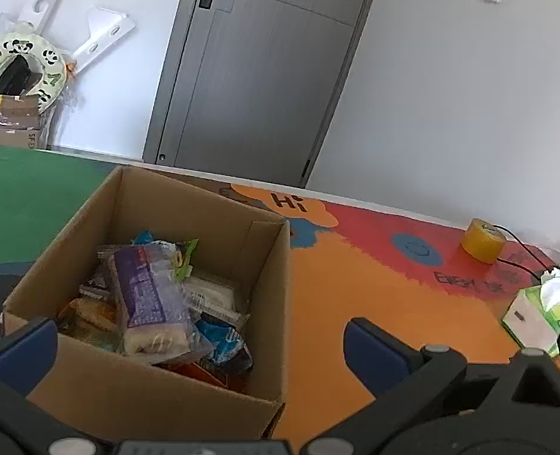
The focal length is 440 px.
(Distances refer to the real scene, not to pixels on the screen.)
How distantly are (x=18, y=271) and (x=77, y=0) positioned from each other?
1.65 m

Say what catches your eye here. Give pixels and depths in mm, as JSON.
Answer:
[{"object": "grey door", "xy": [266, 0], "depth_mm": 1765}]

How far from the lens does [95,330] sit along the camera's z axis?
0.921ft

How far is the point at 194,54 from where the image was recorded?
1.81 m

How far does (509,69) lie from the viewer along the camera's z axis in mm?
1133

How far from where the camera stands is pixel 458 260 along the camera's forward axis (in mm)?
696

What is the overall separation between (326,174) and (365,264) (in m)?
1.59

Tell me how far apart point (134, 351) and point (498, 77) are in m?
1.32

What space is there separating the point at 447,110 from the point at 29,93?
1.51 metres

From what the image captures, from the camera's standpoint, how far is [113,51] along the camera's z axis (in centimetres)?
168.3

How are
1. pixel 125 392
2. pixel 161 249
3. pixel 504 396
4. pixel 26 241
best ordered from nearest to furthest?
pixel 504 396 → pixel 125 392 → pixel 161 249 → pixel 26 241

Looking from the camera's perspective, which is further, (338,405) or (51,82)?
(51,82)

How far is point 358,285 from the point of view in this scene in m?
0.52

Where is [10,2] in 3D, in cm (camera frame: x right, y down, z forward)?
(-108.8, -95.8, 141.4)

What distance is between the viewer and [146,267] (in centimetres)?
29.6

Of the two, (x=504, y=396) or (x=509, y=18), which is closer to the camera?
(x=504, y=396)

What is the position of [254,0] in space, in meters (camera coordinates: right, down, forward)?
(-0.082, -0.991, 1.753)

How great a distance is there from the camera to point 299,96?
81.28 inches
